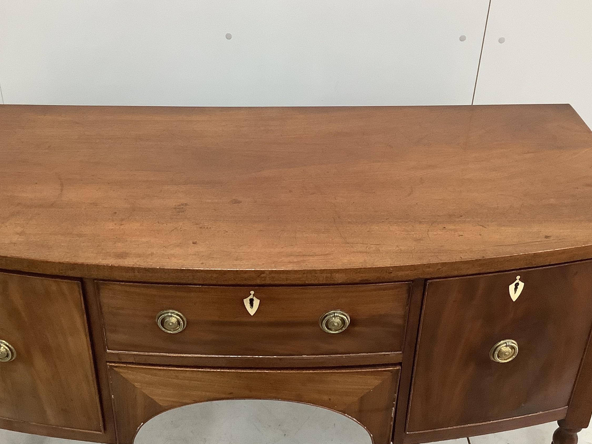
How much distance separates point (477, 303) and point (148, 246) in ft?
1.57

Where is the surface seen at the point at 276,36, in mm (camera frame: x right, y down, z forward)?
(-42, -390, 1574)

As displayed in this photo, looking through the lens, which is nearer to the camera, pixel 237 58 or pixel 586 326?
pixel 586 326

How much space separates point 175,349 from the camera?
1.09m

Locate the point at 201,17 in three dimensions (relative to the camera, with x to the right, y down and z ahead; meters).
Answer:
(-0.20, -0.42, 1.55)

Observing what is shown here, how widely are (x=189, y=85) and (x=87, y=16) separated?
0.83 feet

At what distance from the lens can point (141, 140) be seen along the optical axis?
130 cm

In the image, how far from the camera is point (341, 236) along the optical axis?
41.4 inches

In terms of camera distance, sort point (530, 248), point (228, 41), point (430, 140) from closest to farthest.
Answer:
point (530, 248) < point (430, 140) < point (228, 41)

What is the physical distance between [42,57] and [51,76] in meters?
0.04

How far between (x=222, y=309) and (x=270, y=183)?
239 millimetres

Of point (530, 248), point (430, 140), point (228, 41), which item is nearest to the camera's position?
point (530, 248)

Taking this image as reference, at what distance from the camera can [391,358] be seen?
112 cm

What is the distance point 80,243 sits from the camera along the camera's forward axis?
1.02m

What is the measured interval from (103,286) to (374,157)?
506 millimetres

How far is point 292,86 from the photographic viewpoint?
1.63m

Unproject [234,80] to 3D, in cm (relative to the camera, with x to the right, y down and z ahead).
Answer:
(-14, -31, 162)

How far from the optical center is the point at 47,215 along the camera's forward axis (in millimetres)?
1081

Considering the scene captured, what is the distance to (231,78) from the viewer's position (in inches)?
63.8

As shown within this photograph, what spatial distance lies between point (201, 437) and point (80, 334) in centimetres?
69

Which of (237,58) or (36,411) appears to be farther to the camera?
(237,58)

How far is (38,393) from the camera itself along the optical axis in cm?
115

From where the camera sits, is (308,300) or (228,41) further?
(228,41)
